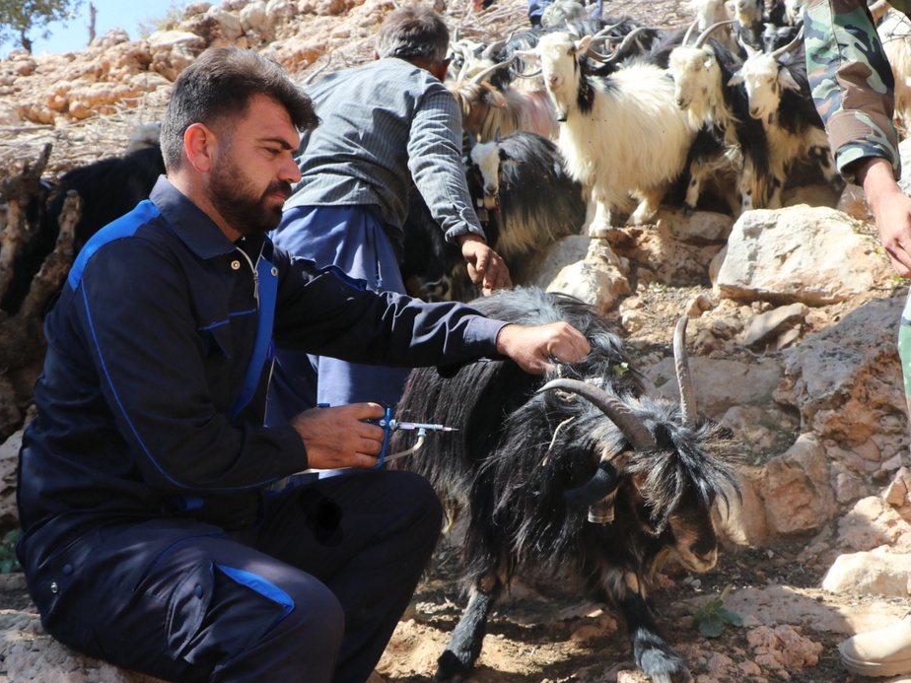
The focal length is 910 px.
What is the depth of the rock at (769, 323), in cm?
482.4
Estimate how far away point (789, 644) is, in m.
3.045
